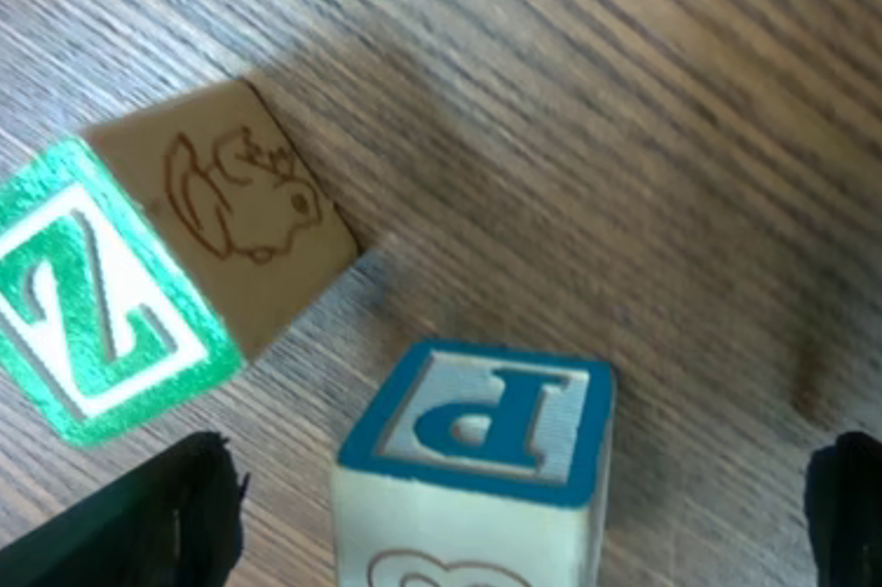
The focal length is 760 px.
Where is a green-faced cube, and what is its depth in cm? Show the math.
Location: (141, 259)
Edges: (63, 144), (231, 373)
Apparent size = sqrt((231 - 63)**2 + (373 - 144)**2) = 284 px
Actual size ~ 2.8 cm
Depth = focal length * actual size / apparent size = 760 * 2.8 / 284 = 7.5 cm
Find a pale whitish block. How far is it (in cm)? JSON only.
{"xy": [470, 480], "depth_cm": 8.2}
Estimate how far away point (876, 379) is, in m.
0.099
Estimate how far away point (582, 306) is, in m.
0.104
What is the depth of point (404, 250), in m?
0.106
